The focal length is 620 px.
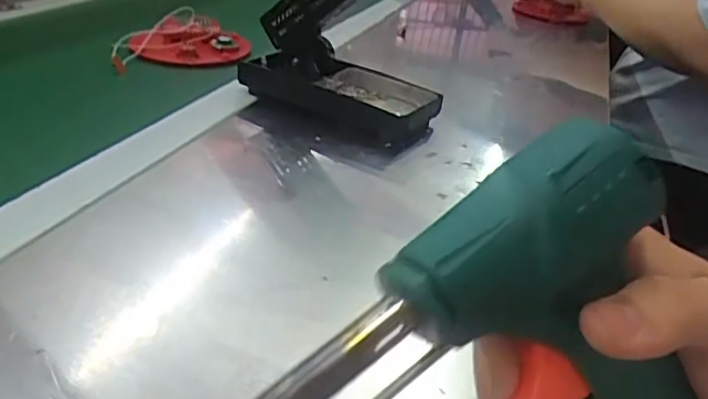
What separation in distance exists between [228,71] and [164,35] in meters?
0.099

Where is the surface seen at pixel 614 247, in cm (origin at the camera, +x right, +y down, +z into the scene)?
(8.0, 1.5, 19.0)

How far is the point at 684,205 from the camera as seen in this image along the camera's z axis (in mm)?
938

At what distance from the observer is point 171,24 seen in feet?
2.287

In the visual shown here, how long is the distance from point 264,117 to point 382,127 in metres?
0.125

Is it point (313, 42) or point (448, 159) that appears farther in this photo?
point (313, 42)

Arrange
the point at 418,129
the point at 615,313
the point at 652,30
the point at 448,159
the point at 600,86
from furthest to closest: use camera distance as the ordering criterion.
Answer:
1. the point at 600,86
2. the point at 652,30
3. the point at 418,129
4. the point at 448,159
5. the point at 615,313

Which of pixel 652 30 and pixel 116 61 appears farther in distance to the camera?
pixel 652 30

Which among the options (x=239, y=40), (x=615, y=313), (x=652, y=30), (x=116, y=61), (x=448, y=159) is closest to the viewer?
(x=615, y=313)

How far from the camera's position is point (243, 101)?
57.0cm

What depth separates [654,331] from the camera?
17.9 cm

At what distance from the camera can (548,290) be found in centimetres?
18.1

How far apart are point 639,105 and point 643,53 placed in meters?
0.083

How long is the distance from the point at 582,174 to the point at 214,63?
53.2 cm

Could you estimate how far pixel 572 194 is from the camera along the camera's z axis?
0.177 metres

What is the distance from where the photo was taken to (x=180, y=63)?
0.643 m

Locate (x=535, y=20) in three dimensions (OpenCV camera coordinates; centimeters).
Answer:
(30.2, -29.9, 102.7)

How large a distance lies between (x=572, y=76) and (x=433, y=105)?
67.0 centimetres

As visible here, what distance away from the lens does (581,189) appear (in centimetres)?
17.8

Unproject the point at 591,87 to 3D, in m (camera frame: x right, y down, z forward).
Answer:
(0.431, -0.203, 1.118)

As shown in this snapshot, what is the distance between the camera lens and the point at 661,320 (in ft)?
0.592

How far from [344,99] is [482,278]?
13.77 inches
